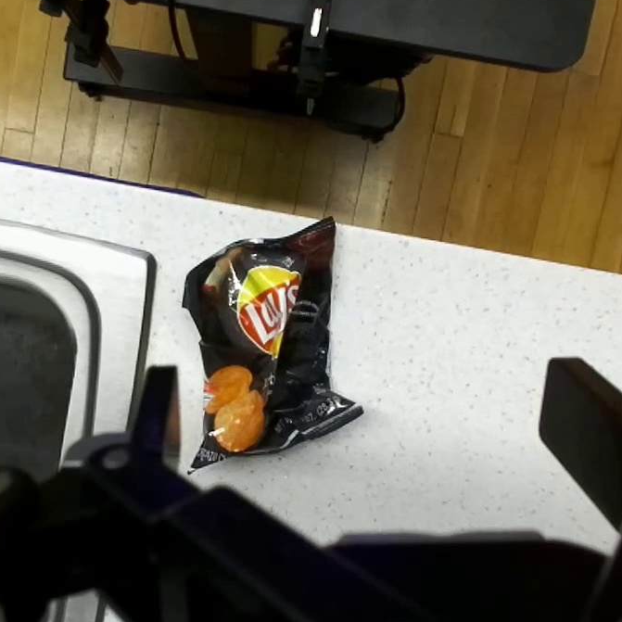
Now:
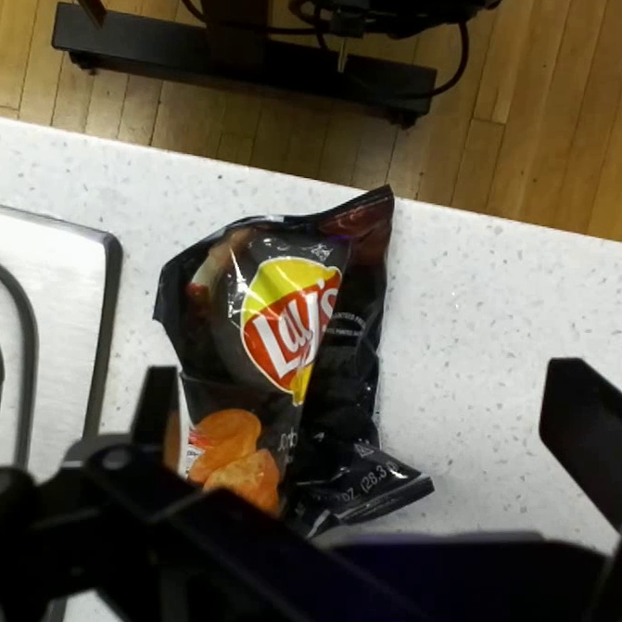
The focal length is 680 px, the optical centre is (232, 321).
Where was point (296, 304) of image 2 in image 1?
[271, 296]
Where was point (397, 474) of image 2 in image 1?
[340, 404]
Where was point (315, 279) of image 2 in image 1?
[283, 279]
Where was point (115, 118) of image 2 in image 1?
[119, 138]
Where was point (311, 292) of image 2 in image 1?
[281, 288]
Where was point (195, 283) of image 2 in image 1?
[207, 284]
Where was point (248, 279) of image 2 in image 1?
[241, 280]
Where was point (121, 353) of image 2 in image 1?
[157, 332]
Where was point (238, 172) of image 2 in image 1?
[233, 209]
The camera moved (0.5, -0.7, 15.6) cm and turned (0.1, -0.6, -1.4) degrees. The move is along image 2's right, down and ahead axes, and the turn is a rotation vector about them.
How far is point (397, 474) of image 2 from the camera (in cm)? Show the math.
In image 1: (340, 404)
Lens distortion: small
Without the rotation = (340, 404) rotated by (-0.1, 0.6, 1.4) degrees = (345, 408)
Shift in y = 408 − 474 = -66 px
Pixels from centre = 408 − 321 = 87 px
Depth = (focal length × move down − pixels from centre × move ahead) ÷ shift = (680 × (-0.7) − 87 × 15.6) ÷ (-66) = (-476 − 1357.2) ÷ (-66) = -1833.2 ÷ (-66) = 27.8 cm
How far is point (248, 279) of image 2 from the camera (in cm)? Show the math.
In image 1: (241, 280)
Lens distortion: small
Without the rotation = (241, 280) rotated by (-0.1, 0.6, 1.4) degrees = (249, 282)
Shift in y = 282 − 279 = 3 px, too small to triangulate
Estimated depth ≈ 27.2 cm
